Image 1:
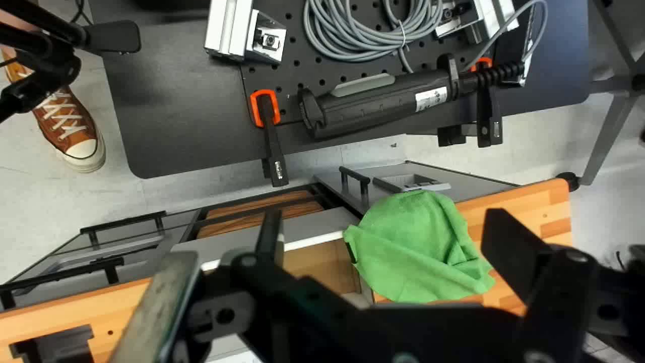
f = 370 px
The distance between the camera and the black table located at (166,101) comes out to 0.408 m.
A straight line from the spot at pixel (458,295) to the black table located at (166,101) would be 0.534 m long.
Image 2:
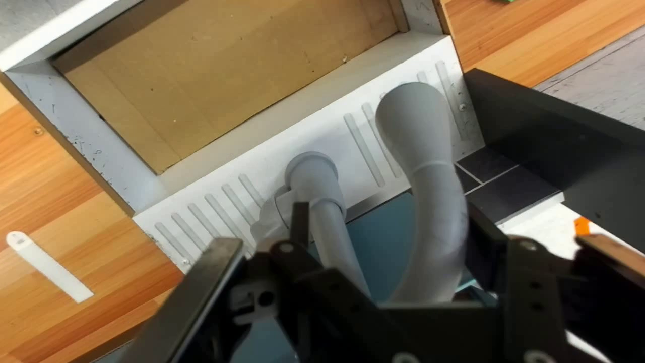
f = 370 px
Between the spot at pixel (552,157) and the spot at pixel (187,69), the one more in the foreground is the spot at pixel (552,157).
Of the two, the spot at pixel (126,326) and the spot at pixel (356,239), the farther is the spot at pixel (126,326).
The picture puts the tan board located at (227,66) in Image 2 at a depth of 0.386 m.
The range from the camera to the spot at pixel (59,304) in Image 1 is 0.544 m.
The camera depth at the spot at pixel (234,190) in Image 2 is 0.346 m.
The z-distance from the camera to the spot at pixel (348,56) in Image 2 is 0.411 m.
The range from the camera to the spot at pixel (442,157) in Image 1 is 1.239 m.
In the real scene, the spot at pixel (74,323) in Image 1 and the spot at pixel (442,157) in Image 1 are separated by 1.074 m, point to point.
